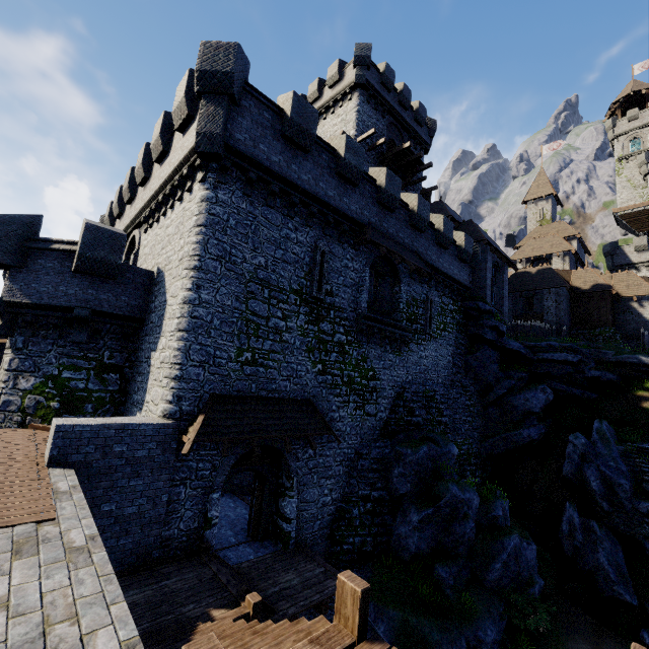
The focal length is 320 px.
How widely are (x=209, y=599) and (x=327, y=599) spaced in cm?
371

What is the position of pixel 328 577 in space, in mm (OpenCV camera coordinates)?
(118, 8382, 10750)

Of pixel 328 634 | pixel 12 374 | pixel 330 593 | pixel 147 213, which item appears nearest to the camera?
pixel 328 634

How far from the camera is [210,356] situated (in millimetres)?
10805

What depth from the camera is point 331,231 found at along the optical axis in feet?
49.0

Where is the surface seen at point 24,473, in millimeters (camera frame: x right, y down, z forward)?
(-6702, 3323, 7258)

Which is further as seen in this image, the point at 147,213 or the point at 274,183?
the point at 147,213

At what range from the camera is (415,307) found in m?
19.4

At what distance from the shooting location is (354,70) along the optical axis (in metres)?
25.9

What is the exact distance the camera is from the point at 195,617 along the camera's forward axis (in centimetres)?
739

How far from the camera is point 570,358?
79.0ft

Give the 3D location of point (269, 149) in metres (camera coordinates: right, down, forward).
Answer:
(-2.10, -6.66, 12.35)

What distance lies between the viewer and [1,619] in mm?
3381

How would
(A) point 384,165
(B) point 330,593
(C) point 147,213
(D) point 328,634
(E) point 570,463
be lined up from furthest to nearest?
(A) point 384,165 > (E) point 570,463 > (C) point 147,213 > (B) point 330,593 > (D) point 328,634

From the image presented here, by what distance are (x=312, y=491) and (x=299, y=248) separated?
1010 cm

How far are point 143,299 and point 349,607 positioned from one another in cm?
1335

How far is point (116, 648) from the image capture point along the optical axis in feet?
10.4

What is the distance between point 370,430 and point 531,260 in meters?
35.2

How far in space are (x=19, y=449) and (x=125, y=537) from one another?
12.3 feet

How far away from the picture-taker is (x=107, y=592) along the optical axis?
389 centimetres

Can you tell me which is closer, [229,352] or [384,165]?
[229,352]

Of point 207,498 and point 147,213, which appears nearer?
point 207,498

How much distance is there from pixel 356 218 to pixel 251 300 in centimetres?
691
